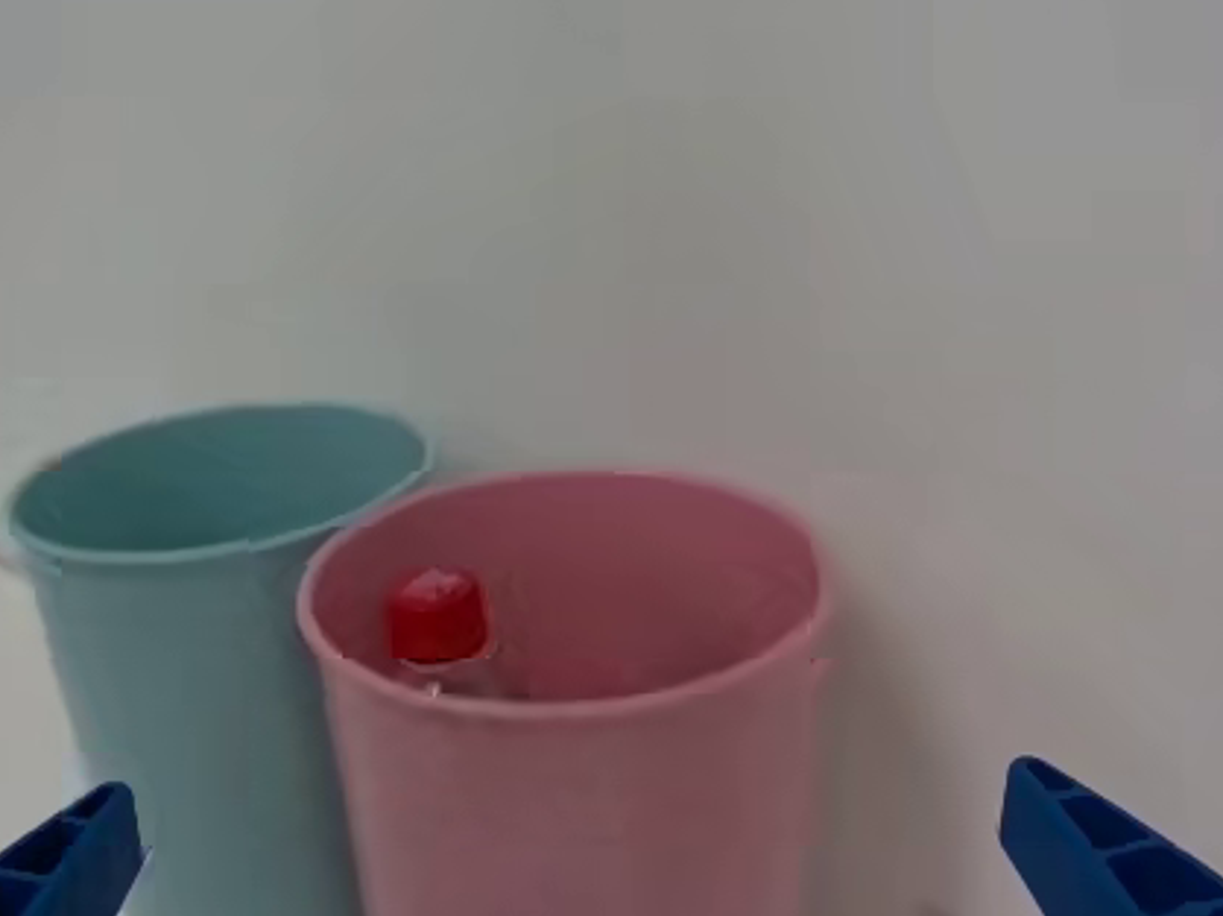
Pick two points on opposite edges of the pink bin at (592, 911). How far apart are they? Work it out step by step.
Real size ~ 13.9 cm
Edge pixels: (369, 913), (806, 819)
Apparent size = sqrt((806 - 369)**2 + (913 - 819)**2) = 447 px
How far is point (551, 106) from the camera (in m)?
0.431
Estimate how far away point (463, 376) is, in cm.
50.6
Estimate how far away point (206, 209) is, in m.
0.587
